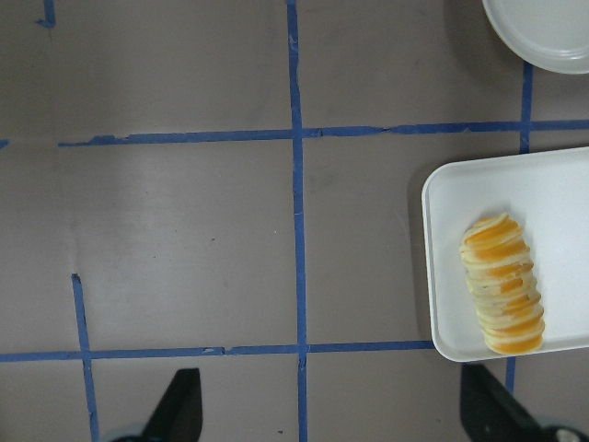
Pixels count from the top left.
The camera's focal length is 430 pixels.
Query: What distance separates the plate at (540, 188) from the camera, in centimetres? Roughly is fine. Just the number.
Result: 45
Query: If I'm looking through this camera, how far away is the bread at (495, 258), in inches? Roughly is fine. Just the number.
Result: 17
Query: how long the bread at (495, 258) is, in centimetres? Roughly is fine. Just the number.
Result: 14
